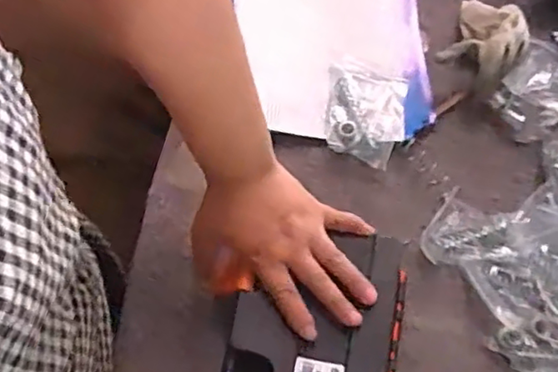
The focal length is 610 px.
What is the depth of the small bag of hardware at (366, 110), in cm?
62.0
